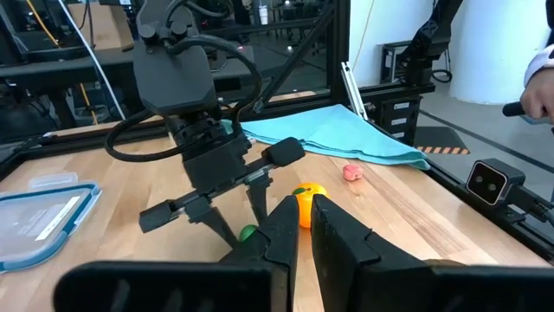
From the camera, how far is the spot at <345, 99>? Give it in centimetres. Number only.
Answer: 69.9
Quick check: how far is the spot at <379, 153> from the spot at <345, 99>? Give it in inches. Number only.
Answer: 10.3
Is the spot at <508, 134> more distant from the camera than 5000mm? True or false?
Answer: false
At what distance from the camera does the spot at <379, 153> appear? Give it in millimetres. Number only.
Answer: 476
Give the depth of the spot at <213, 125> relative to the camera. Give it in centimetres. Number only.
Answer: 26.4
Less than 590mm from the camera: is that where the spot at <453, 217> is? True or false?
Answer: true
